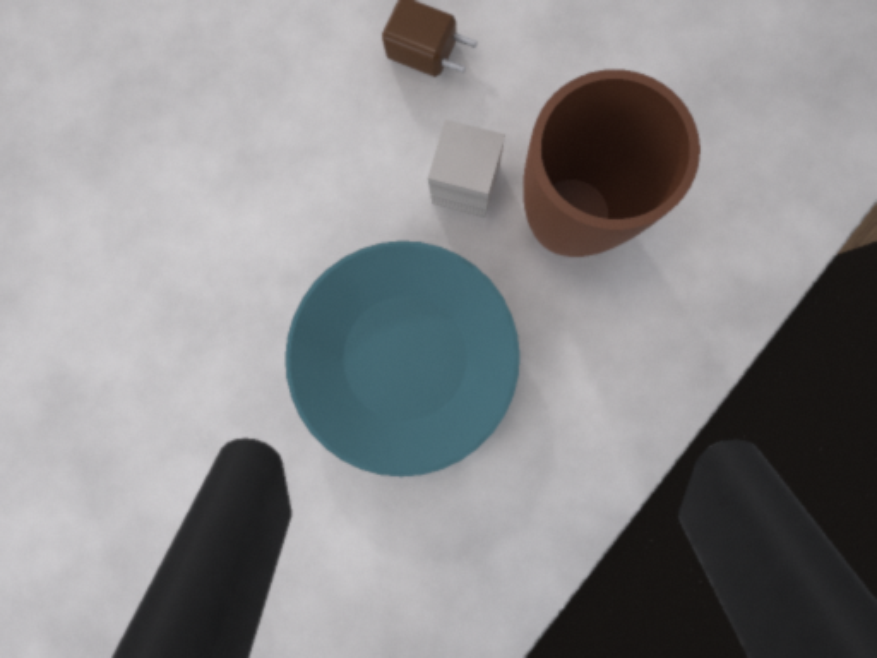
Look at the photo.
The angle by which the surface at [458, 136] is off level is 0 deg.
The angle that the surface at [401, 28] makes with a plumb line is 89 deg.
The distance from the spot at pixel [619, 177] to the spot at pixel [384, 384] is 192 mm.
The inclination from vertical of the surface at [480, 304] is 54 deg.
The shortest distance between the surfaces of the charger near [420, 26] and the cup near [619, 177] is 84 mm.
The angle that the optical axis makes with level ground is 84 deg.
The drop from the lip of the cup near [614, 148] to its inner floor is 96 mm.
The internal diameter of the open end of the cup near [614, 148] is 68 mm.
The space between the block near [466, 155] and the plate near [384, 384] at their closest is 32 mm.
